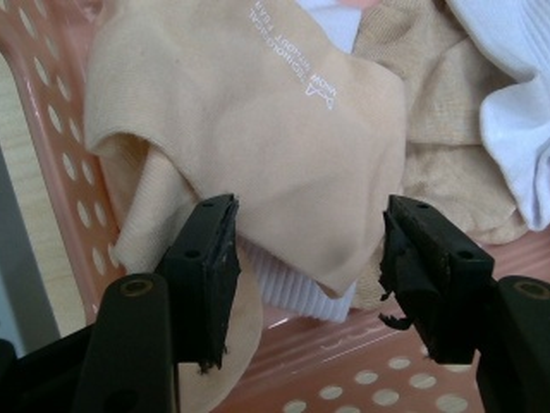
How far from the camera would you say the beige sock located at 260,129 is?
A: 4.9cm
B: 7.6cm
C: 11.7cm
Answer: C: 11.7cm
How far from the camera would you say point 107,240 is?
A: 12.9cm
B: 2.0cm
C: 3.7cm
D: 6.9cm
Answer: A: 12.9cm
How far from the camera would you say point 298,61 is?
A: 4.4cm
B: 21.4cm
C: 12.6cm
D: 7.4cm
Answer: C: 12.6cm
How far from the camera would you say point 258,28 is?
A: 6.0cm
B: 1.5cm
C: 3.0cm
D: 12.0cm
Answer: D: 12.0cm
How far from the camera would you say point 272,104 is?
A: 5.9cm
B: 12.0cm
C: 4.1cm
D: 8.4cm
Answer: B: 12.0cm
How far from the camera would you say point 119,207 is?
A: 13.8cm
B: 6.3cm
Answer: A: 13.8cm
